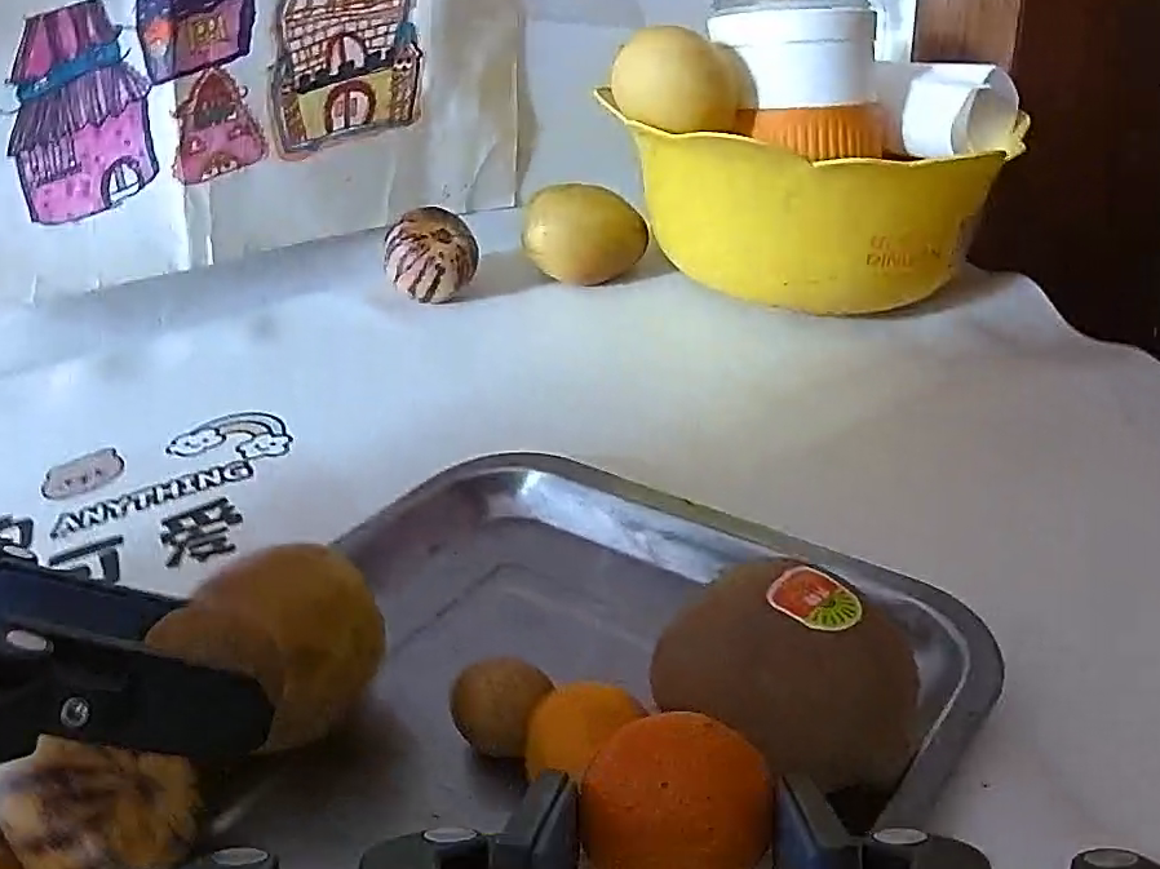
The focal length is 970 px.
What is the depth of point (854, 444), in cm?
37.7
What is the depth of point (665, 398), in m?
0.404
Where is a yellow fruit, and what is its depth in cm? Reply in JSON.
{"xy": [585, 233], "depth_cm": 47.2}
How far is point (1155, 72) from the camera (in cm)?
51.7
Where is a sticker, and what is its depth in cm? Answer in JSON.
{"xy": [813, 599], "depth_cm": 22.0}
